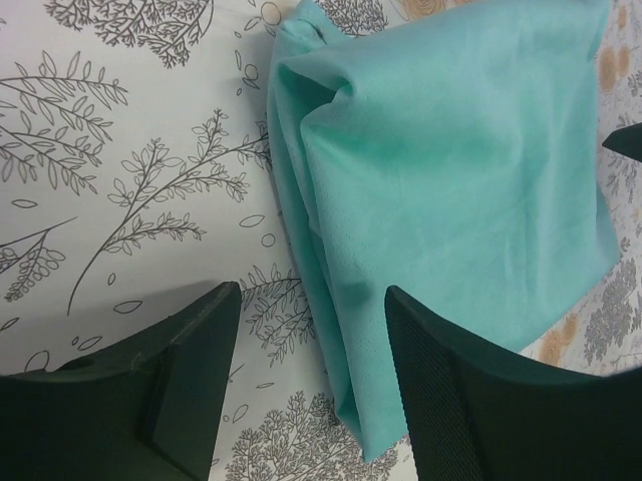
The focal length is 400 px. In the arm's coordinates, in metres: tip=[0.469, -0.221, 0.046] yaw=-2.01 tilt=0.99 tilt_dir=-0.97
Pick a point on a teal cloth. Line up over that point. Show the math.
Teal cloth: at (433, 140)
Going straight down, the gripper lands at: (274, 282)
Offset right in the image ≈ 0.049 m
Offset up in the image ≈ 0.060 m
Image right, in the arm's axes = (cos(yaw), sin(yaw)) = (cos(-2.01), sin(-2.01)) = (-0.425, -0.905)
Image up, in the arm's axes = (-sin(yaw), cos(yaw)) = (0.905, -0.425)
Move = offset right * image right + offset up * image up = 0.049 * (-0.425, -0.905) + 0.060 * (0.905, -0.425) = (0.033, -0.070) m
Goal = tip + move = (0.469, -0.221) + (0.033, -0.070) = (0.502, -0.291) m
Length of the move = sqrt(0.033^2 + (-0.070)^2) = 0.077 m
Lined up before moving (within 0.02 m)? 0.077 >= 0.02, so no
